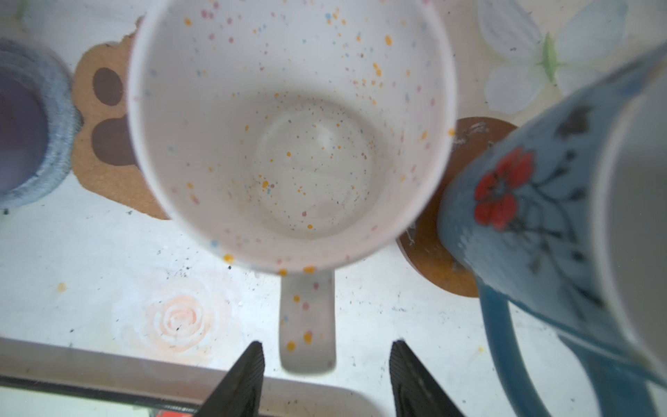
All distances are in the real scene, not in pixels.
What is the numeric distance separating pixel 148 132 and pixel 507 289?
0.410 ft

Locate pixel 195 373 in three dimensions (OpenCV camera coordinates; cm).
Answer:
(-9.3, 10.1, 16.5)

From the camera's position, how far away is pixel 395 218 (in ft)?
0.210

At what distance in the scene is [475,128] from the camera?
0.151 m

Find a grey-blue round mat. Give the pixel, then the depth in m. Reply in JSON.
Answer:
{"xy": [61, 119], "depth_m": 0.159}

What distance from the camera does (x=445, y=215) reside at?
0.132 m

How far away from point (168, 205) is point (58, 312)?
0.627 feet

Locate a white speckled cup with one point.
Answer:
(292,133)

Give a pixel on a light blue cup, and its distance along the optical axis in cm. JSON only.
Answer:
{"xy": [541, 202], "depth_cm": 5.9}

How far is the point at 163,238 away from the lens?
164 mm

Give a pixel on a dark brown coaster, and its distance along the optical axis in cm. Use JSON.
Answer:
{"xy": [433, 253], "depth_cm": 15.3}

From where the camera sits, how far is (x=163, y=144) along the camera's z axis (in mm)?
68

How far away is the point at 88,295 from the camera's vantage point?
0.165m

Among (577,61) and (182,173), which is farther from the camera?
(577,61)

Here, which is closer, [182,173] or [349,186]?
[182,173]

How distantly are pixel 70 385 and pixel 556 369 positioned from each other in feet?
1.074

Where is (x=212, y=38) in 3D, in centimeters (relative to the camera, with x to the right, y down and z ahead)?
(-3.7, -5.5, 7.5)

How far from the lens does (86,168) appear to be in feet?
0.523

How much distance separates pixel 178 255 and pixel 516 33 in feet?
0.904

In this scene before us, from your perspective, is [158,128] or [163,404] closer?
[158,128]

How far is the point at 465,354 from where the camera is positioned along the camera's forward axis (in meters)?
0.163
